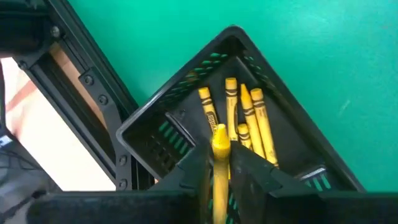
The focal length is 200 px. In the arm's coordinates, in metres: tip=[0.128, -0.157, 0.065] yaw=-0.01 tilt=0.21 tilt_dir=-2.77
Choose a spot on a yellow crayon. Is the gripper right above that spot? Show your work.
Yellow crayon: pixel (218, 149)
Going straight down, the gripper lands at: (219, 149)
Error right in the picture ≈ 0.002 m
Error up in the picture ≈ 0.010 m
Picture right, in the arm's axes = (cos(yaw), sin(yaw)) = (cos(-0.01), sin(-0.01)) = (1.000, -0.010)
Picture up, in the arm's axes = (-sin(yaw), cos(yaw)) = (0.010, 1.000)
Move = error right · picture right + error up · picture up = 0.002 · (1.000, -0.010) + 0.010 · (0.010, 1.000) = (0.002, 0.010) m
New position = tip + move = (0.128, -0.157) + (0.002, 0.010) = (0.130, -0.147) m
Length of the move = √(0.002² + 0.010²) = 0.010 m
Lined up (within 0.02 m)? 0.010 < 0.02, so yes
